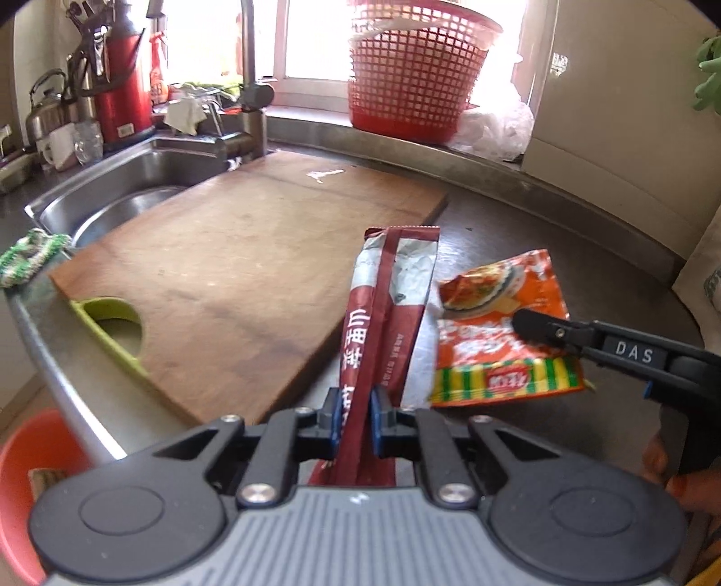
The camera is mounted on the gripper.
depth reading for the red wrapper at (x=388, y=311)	14.1 cm
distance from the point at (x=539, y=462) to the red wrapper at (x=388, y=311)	8.9 cm
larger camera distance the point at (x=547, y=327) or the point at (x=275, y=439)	The point at (x=547, y=327)
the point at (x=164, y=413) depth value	17.0 cm
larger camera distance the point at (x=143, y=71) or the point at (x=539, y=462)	The point at (x=143, y=71)
